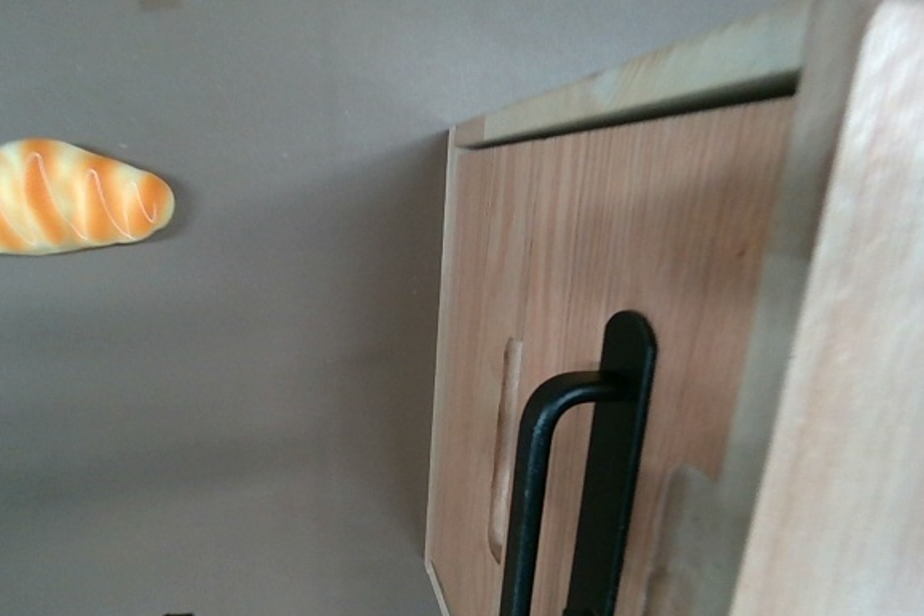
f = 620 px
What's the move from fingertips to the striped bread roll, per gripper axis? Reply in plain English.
20.0 centimeters left, 13.2 centimeters up and 20.8 centimeters forward from the fingertips.
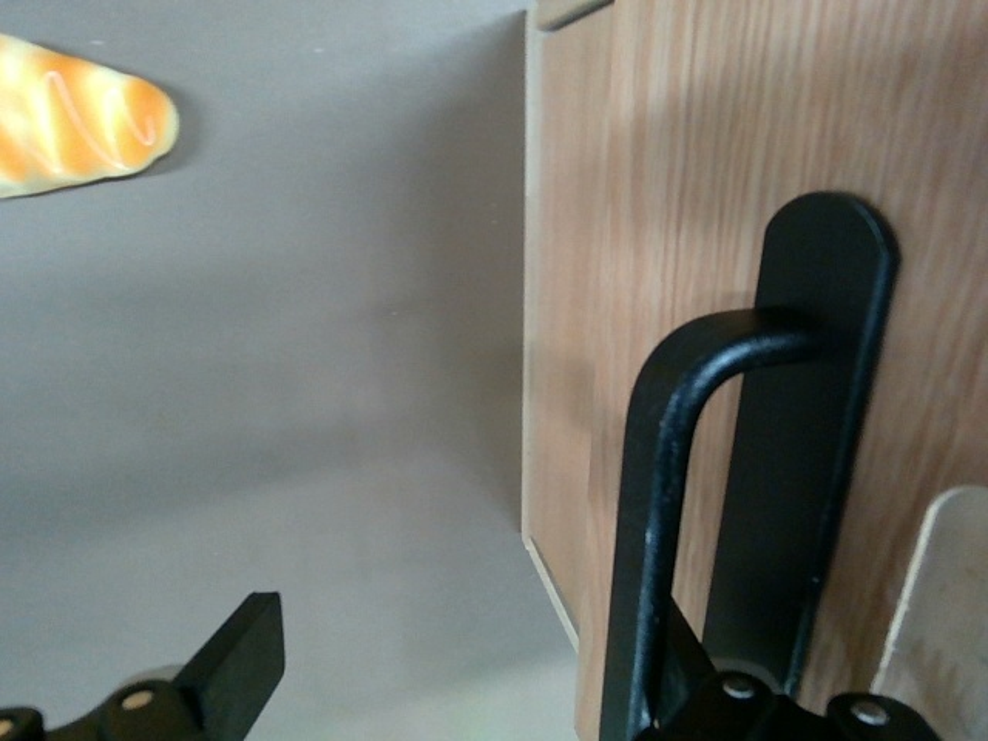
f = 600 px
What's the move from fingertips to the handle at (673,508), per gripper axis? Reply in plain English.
4.6 centimeters right, 3.4 centimeters up and 4.1 centimeters back from the fingertips.
